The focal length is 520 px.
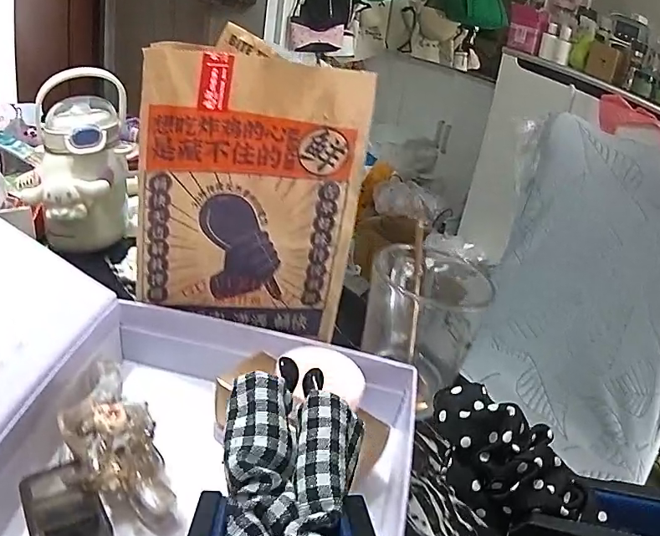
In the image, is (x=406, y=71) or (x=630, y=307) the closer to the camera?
(x=630, y=307)

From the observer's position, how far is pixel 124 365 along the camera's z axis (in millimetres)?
366

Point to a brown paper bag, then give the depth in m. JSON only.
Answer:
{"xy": [253, 203], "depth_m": 0.346}

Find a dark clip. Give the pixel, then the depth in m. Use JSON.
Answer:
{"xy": [65, 521], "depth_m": 0.211}

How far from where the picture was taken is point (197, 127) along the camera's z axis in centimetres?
31.2

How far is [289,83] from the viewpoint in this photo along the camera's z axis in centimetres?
30.8

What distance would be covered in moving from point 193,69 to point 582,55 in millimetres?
1568

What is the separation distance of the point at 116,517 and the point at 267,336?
15.5cm

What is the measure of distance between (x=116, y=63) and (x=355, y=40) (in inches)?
85.14

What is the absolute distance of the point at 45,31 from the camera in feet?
9.96

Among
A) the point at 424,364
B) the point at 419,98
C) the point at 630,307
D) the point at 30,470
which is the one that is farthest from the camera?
the point at 419,98

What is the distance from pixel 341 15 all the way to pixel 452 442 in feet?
6.62

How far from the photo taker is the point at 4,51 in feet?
2.55

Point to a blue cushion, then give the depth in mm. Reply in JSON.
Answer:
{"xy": [613, 303], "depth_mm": 762}

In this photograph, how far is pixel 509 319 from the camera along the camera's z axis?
85.3cm

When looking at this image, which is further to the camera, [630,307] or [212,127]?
[630,307]

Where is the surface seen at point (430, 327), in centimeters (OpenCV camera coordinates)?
(6.4, 3.6, 32.3)

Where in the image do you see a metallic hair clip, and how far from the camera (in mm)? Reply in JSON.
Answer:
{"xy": [115, 454], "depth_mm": 241}

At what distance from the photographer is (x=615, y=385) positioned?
2.414 feet

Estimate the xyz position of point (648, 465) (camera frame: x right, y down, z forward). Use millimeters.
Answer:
(542, 291, 689)

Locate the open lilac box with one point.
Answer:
[396,479]

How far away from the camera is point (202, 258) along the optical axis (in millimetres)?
354
